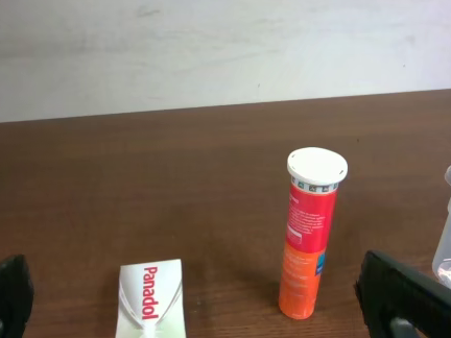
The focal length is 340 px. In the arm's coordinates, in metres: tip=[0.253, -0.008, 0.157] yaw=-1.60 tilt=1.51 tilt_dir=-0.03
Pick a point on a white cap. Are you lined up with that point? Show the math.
White cap: at (316, 165)
Where the gripper would land if it went straight down: below the image
Gap right in the image ~ 0.069 m
Gap up in the image ~ 0.104 m
Image right, in the arm's axes = (cos(yaw), sin(yaw)) = (cos(-1.60), sin(-1.60)) = (-0.029, -1.000)
Image up, in the arm's axes = (-sin(yaw), cos(yaw)) = (1.000, -0.029)
Move = gap right * image right + gap up * image up = 0.069 * (-0.029, -1.000) + 0.104 * (1.000, -0.029) = (0.102, -0.072) m
New position = tip + move = (0.253, -0.008) + (0.102, -0.072) = (0.355, -0.080) m
Length of the move = sqrt(0.102**2 + (-0.072)**2) = 0.125 m
Lined up (within 0.02 m)? 0.125 >= 0.02, so no
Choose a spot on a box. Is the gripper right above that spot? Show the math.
Box: at (149, 281)
Where the gripper would land if it went straight down: below the image
Gap right in the image ~ -0.044 m
Gap up in the image ~ 0.112 m
Image right, in the arm's axes = (cos(yaw), sin(yaw)) = (cos(-1.60), sin(-1.60)) = (-0.029, -1.000)
Image up, in the arm's axes = (-sin(yaw), cos(yaw)) = (1.000, -0.029)
Move = gap right * image right + gap up * image up = -0.044 * (-0.029, -1.000) + 0.112 * (1.000, -0.029) = (0.113, 0.041) m
New position = tip + move = (0.253, -0.008) + (0.113, 0.041) = (0.366, 0.033) m
Length of the move = sqrt(0.113**2 + 0.041**2) = 0.120 m
Lined up (within 0.02 m)? 0.120 >= 0.02, so no
